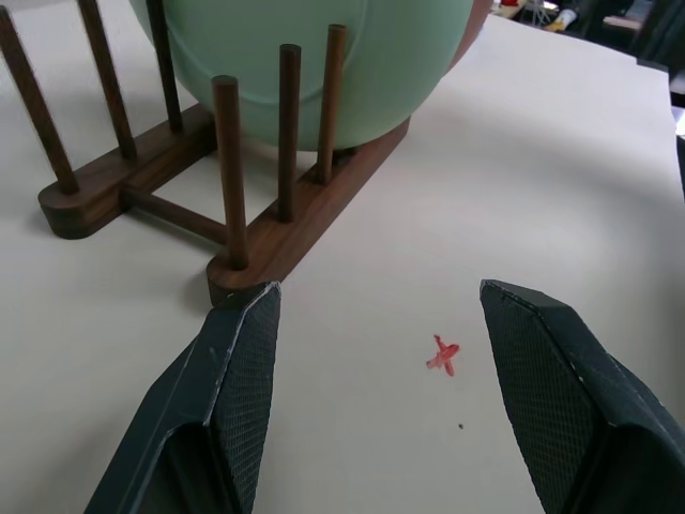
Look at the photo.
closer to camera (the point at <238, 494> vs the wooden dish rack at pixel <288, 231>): The point at <238, 494>.
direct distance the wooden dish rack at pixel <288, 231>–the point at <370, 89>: 79mm.
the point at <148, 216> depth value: 226mm.
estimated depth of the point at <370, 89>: 202mm.
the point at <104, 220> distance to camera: 216mm.
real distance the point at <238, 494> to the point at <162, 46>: 234mm.
